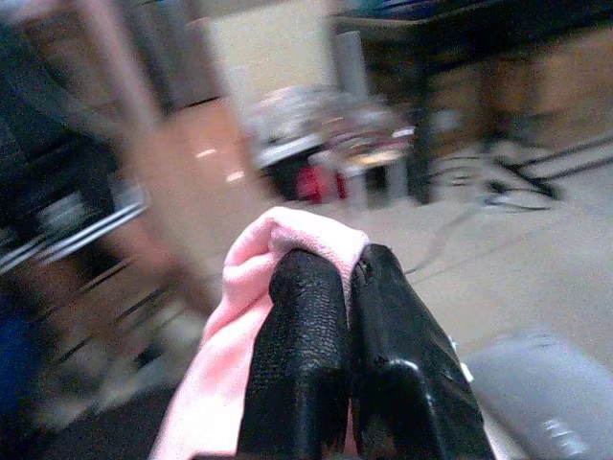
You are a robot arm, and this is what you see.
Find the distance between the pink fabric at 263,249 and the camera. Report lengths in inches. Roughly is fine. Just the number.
4
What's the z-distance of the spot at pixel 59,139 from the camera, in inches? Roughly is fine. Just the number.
32
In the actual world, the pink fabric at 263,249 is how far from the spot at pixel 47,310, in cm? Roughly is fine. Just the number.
106
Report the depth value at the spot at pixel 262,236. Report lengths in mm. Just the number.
104
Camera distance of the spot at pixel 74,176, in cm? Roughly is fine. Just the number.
83
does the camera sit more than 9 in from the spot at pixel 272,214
No
